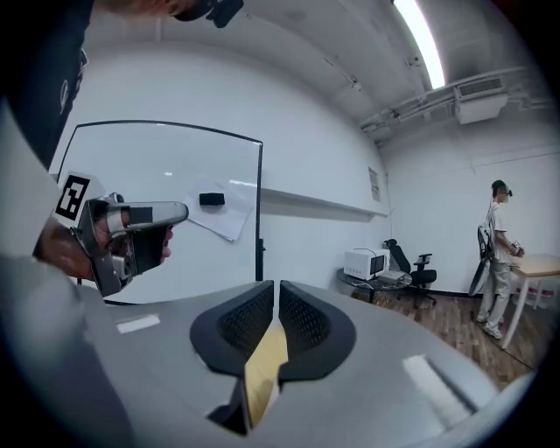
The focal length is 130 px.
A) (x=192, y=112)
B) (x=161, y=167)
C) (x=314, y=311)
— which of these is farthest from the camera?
(x=192, y=112)

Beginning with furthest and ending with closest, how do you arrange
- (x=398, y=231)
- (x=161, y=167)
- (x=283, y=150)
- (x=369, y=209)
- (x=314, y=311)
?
(x=398, y=231) → (x=369, y=209) → (x=283, y=150) → (x=161, y=167) → (x=314, y=311)

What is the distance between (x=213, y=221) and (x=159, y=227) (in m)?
0.45

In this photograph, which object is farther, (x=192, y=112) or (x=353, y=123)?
(x=353, y=123)

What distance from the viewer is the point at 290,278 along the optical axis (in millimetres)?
1142

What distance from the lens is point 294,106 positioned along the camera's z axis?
1175 millimetres

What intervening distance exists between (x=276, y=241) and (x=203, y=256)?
0.64 metres

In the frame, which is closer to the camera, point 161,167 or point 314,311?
point 314,311

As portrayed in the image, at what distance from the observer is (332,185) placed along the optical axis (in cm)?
132.2

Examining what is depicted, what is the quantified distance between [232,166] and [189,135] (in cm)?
29.3

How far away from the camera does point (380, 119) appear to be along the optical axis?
1.71m

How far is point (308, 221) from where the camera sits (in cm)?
131.5

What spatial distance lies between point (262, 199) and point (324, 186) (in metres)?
0.63

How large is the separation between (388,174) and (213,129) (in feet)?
10.50

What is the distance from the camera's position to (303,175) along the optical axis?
1.11 metres

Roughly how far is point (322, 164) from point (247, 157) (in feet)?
2.87

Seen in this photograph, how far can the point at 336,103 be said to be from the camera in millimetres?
1636

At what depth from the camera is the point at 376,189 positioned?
2015 millimetres

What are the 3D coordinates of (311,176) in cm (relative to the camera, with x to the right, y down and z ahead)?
(28.0, -41.2, 116.3)

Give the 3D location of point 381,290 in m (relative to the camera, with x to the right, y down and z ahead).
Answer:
(0.818, 0.556, 0.843)

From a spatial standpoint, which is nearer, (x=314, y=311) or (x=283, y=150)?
(x=314, y=311)

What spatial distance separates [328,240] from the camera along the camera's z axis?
1.45 m

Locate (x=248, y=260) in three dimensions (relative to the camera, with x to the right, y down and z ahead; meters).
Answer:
(-0.166, 0.201, 0.654)
